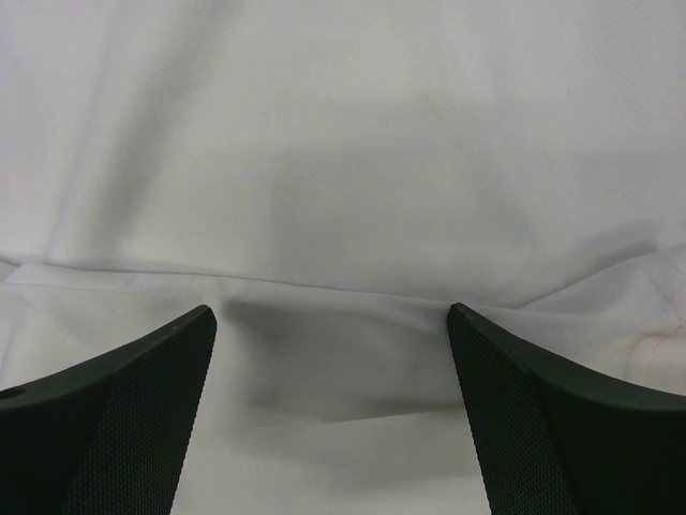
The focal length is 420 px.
Query: Okay, how far behind the point at [536, 149] does the point at [13, 258] sit? Reply in plain English.
Result: Just about 36 millimeters.
Query: Please report the distance between the lens and the point at [600, 140]. Reply in plain English.
Result: I'd estimate 135 millimeters.
Query: Does the point at [276, 283] fall at a range of less than 300 millimeters from the camera? True or false?
Result: true
Query: Looking at this photo, what's the depth of the point at [470, 128]? Reply in plain English.
Result: 140 millimeters, roughly.
Query: If you measured straight from the point at [13, 258] to the point at [470, 128] with a ruler, what would you get? Reply in plain English.
Result: I'd say 189 millimeters.
Query: Judging from the image, how far is the point at [276, 283] from the point at [536, 149]? Reply in plain English.
Result: It's about 103 millimeters.
Query: 60 millimeters: is the point at [584, 74] farther than that from the camera? True or false?
Result: true
